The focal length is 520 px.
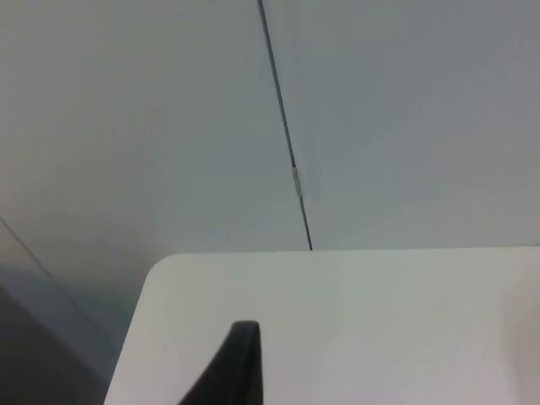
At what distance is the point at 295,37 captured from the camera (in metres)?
0.438

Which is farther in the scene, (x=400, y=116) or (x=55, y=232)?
(x=55, y=232)

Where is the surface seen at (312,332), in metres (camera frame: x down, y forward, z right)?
(0.134, 0.574, 0.044)

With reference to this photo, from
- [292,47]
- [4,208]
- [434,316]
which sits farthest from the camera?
[4,208]

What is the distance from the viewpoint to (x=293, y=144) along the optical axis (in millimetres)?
528

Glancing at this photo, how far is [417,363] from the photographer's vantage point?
53.0 centimetres

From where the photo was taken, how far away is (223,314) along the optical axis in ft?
2.009

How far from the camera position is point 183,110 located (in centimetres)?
51.2

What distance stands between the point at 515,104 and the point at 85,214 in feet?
1.644

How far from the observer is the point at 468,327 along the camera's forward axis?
0.546 metres

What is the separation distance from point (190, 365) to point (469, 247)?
34.9 centimetres

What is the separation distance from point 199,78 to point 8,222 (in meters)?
0.374

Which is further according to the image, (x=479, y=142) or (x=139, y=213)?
(x=139, y=213)

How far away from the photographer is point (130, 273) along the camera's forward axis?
74.6 cm

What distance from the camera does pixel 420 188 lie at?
1.808 ft

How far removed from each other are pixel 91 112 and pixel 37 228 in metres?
0.238

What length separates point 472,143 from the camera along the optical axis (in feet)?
1.637

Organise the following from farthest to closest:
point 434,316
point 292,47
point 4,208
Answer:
1. point 4,208
2. point 434,316
3. point 292,47

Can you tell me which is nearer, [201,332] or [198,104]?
[198,104]

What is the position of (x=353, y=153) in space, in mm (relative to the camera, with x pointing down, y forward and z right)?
(-60, 527, 81)

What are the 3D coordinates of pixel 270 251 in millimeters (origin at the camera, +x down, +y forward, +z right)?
(52, 665, -4)

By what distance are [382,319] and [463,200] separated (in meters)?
0.155

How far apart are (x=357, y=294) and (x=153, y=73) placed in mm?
326
